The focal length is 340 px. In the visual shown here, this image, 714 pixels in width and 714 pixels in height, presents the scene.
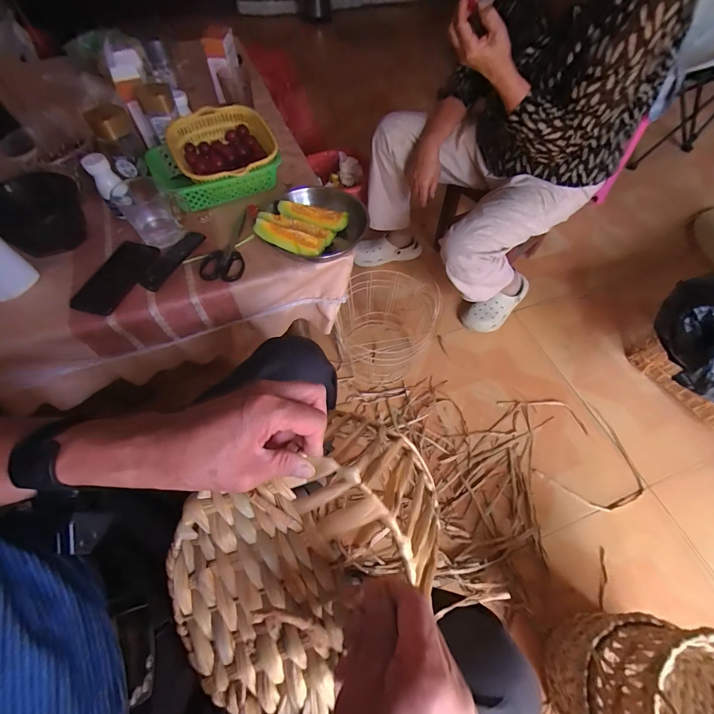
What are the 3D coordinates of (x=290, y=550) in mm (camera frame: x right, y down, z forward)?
(-58, 167, 290)

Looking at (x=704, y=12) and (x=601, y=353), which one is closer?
(x=601, y=353)

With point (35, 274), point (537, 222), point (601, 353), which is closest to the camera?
point (35, 274)

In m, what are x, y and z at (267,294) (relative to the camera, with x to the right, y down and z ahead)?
(-0.167, -0.116, 0.625)

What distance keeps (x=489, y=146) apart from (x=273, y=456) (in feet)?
2.878

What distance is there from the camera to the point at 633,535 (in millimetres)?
778

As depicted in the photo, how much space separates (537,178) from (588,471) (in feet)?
2.394

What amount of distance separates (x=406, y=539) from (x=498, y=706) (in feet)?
0.627

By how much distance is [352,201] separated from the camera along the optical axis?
62.1 centimetres

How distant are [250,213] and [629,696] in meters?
1.002

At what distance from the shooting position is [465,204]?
107.7 cm

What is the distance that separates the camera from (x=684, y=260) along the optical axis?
124.6 centimetres

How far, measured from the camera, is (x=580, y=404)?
0.958 m

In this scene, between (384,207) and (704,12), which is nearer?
(384,207)

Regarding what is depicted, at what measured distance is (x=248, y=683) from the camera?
289 millimetres

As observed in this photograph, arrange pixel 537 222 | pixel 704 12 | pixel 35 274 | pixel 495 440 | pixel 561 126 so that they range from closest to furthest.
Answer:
pixel 35 274 → pixel 561 126 → pixel 537 222 → pixel 495 440 → pixel 704 12

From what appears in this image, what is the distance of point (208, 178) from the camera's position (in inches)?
24.80

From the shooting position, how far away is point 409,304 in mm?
1122

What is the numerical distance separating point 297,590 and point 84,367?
23.15 inches

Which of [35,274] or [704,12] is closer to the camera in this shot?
[35,274]

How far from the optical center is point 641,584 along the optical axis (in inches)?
28.46

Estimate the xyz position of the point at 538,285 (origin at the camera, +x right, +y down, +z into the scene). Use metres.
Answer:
(0.621, -0.245, 1.150)

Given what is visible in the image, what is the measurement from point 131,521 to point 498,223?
0.840 metres
